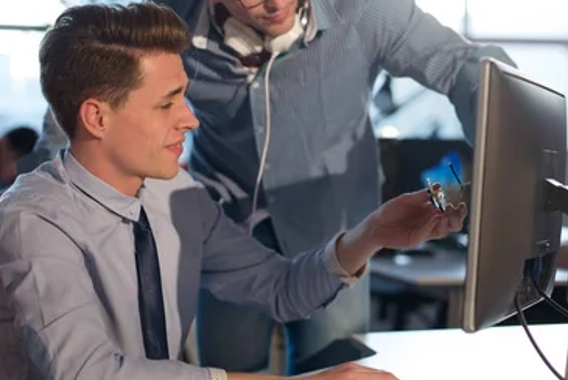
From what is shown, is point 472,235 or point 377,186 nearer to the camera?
point 472,235

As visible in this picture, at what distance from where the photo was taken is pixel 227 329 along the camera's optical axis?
7.27 feet

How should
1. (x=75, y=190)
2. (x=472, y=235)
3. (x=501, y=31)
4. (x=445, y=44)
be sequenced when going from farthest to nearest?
(x=501, y=31), (x=445, y=44), (x=75, y=190), (x=472, y=235)

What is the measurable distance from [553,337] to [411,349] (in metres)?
0.25

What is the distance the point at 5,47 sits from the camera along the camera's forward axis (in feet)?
29.1

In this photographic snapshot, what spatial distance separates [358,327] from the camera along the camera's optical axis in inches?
90.2

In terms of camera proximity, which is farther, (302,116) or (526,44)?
(526,44)

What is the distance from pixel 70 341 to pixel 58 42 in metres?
0.54

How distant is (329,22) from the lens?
86.4 inches

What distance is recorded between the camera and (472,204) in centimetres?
115

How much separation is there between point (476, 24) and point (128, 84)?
25.9 feet

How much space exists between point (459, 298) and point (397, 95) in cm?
333

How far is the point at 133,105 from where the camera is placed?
1.74 metres

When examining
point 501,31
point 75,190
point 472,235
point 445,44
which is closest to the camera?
point 472,235

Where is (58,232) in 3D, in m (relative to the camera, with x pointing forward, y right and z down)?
(1.57, -0.30, 0.06)

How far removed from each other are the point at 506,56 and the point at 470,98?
10cm

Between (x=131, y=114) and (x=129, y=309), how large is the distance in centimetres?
29

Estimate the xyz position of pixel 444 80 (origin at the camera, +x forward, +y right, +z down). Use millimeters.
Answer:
(2201, 305, -209)

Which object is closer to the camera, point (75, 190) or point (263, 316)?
point (75, 190)

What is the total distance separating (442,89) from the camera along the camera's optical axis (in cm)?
222

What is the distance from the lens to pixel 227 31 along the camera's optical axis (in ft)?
7.11

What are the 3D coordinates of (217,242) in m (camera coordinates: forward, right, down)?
(1.96, -0.11, 0.09)

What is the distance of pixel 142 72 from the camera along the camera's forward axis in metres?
1.76
